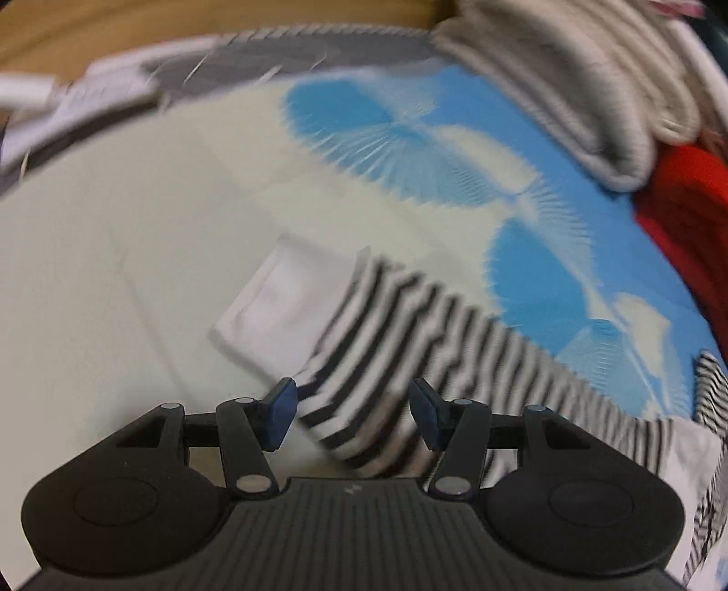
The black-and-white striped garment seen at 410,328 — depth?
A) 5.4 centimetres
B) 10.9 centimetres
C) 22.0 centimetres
C
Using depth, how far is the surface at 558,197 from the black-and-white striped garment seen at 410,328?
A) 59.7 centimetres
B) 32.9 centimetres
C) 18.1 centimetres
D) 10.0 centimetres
B
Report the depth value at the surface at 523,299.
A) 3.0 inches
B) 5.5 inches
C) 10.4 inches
C
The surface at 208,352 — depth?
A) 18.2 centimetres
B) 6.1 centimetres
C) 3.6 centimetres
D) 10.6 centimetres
A
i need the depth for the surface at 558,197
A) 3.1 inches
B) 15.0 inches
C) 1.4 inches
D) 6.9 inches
B
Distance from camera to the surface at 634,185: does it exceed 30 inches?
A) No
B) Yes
A
